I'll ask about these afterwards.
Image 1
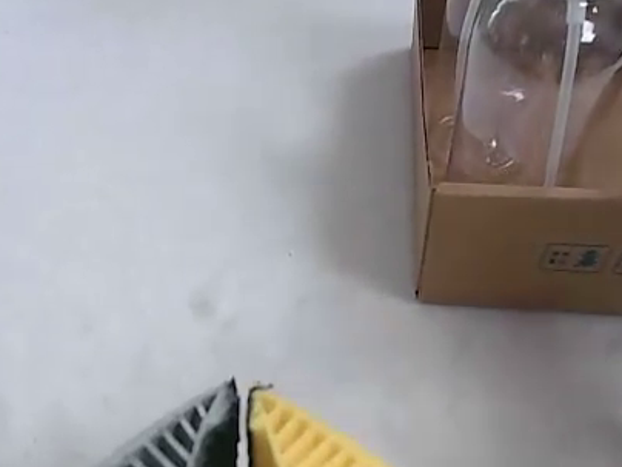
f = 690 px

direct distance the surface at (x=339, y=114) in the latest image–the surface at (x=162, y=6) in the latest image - 12.8 centimetres.
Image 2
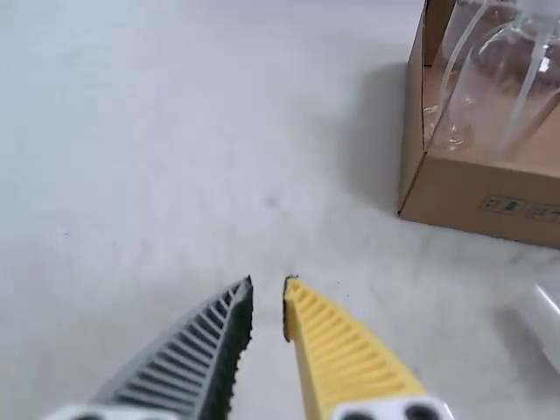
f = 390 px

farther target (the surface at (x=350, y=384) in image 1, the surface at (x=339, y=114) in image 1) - The surface at (x=339, y=114) in image 1.
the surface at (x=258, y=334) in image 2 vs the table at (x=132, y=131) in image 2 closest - The surface at (x=258, y=334) in image 2.
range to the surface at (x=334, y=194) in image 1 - 28.8 centimetres.
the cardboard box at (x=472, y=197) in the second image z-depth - 19.4 centimetres.
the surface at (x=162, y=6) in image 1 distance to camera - 37.6 centimetres.
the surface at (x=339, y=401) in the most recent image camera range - 8.1 centimetres.
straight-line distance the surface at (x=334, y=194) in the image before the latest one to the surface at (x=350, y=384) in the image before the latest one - 8.9 centimetres.
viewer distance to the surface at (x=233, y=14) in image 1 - 37.0 centimetres.
